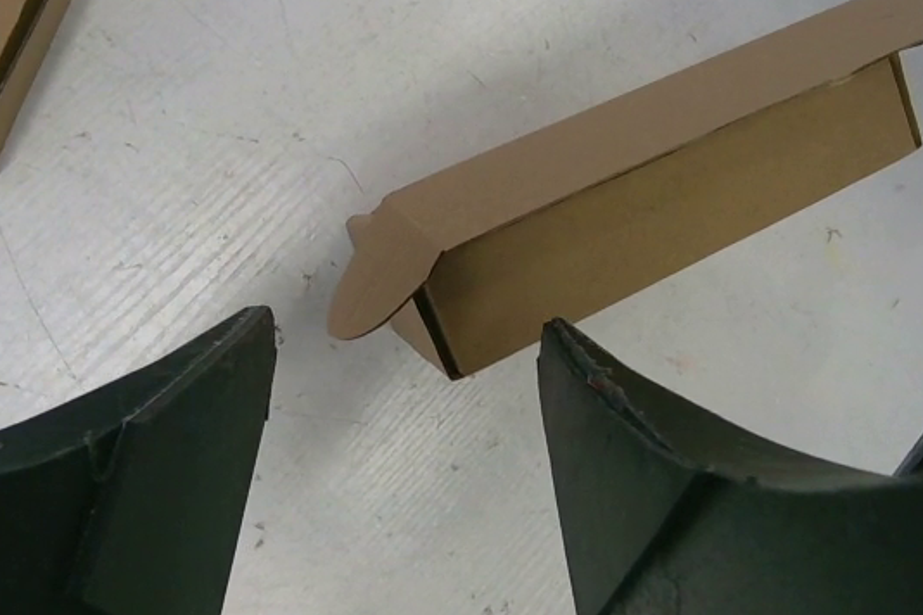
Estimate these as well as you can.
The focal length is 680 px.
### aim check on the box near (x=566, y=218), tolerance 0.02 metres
Nope

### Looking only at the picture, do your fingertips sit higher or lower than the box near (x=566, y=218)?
The fingertips are lower in the picture.

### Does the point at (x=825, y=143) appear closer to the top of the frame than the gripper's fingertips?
Yep.

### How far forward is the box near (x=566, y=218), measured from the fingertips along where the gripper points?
5.4 centimetres along the approach axis.

